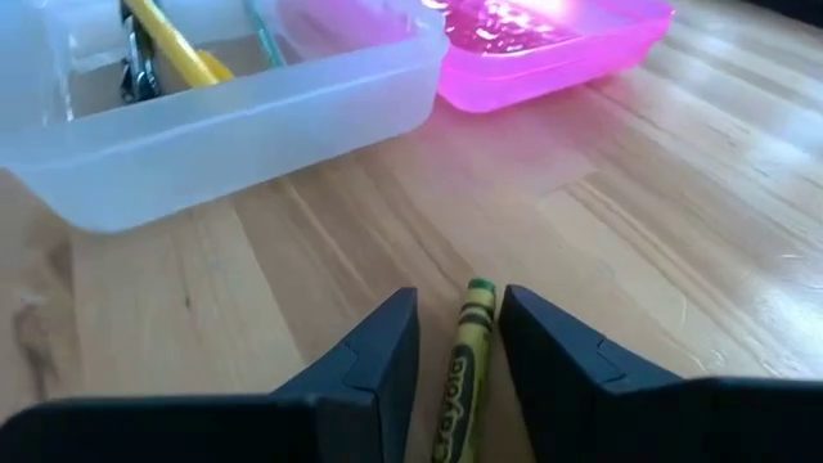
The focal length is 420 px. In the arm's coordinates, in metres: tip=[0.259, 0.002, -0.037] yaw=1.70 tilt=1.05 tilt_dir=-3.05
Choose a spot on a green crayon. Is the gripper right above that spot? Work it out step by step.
Green crayon: pixel (468, 347)
Where the gripper would land: (460, 303)
Offset right in the image ≈ 0.001 m
Offset up in the image ≈ -0.015 m
Image right, in the arm's axes = (cos(yaw), sin(yaw)) = (cos(1.70), sin(1.70)) = (-0.129, 0.992)
Image up, in the arm's axes = (-sin(yaw), cos(yaw)) = (-0.992, -0.129)
Move = offset right × image right + offset up × image up = 0.001 × (-0.129, 0.992) + (-0.015) × (-0.992, -0.129) = (0.015, 0.003) m
Goal = tip + move = (0.259, 0.002) + (0.015, 0.003) = (0.274, 0.005) m
Length of the move = √(0.015² + 0.003²) = 0.015 m
Lined up (within 0.02 m)? 0.015 < 0.02, so yes
